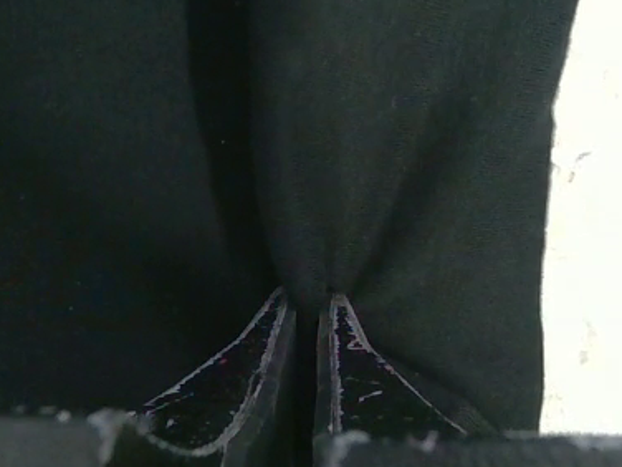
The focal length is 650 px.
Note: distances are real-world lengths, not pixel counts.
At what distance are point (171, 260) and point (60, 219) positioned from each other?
2.4 centimetres

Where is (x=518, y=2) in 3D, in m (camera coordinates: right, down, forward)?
(0.054, -0.060, 0.166)

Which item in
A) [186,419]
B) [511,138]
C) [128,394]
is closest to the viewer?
[186,419]

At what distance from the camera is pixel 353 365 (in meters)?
0.098

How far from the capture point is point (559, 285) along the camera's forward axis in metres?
0.193

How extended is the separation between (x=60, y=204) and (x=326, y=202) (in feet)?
0.180

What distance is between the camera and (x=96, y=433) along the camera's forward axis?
0.040m

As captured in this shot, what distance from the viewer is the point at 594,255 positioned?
0.197m

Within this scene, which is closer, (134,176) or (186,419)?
(186,419)

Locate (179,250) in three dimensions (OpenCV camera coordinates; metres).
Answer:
(-0.028, 0.004, 0.141)

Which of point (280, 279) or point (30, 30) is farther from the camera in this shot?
point (280, 279)

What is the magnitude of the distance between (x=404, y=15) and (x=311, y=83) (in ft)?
0.099

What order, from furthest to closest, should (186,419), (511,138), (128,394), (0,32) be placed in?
1. (511,138)
2. (128,394)
3. (0,32)
4. (186,419)

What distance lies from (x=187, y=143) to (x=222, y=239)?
0.073ft

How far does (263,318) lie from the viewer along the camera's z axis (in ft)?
0.402

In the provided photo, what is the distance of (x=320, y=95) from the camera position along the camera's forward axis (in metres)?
0.139

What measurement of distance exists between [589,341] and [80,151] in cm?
16.1

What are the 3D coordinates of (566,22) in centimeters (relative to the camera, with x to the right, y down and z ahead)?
(7.0, -5.8, 17.4)

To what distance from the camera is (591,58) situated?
185 millimetres

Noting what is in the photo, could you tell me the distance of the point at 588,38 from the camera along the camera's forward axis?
7.21 inches

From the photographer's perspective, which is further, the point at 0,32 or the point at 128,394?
the point at 128,394

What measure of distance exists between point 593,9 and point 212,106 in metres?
0.117

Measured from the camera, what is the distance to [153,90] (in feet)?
0.440
